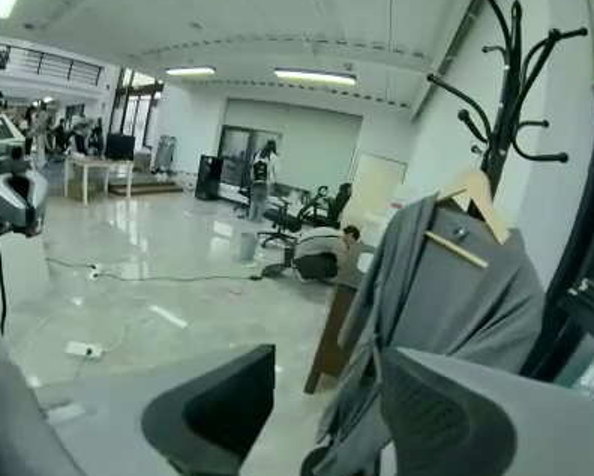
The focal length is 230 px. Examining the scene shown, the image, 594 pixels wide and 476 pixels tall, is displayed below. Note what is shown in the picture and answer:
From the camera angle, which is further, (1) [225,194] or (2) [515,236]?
(1) [225,194]

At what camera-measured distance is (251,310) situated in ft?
6.050

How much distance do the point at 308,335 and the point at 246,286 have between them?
828 mm

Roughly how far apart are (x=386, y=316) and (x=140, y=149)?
7115mm

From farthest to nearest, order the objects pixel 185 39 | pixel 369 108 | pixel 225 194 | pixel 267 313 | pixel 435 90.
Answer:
pixel 225 194
pixel 369 108
pixel 185 39
pixel 435 90
pixel 267 313

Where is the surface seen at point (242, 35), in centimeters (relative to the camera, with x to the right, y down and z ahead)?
(-86.7, -285.9, 256.7)

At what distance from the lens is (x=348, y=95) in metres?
4.005

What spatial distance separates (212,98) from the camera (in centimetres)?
482.0

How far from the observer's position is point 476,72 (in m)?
0.991

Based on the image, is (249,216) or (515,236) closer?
(515,236)

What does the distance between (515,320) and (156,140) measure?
7.103m

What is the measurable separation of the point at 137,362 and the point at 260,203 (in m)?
3.232

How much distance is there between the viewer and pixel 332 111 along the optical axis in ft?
13.787

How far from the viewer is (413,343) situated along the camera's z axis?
418 millimetres

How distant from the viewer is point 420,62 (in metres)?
2.103

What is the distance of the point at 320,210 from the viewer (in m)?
3.837

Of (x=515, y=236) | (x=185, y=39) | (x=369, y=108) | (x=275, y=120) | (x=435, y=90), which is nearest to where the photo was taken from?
(x=515, y=236)

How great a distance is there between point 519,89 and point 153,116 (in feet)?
23.203

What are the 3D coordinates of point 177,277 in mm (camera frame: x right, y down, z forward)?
(-1143, 372, 2069)

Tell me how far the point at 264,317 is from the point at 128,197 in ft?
12.503

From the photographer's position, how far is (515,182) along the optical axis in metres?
0.507

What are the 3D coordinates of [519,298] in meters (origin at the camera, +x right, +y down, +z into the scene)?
(0.292, 0.084, 0.213)

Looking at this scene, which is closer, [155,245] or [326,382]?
[326,382]
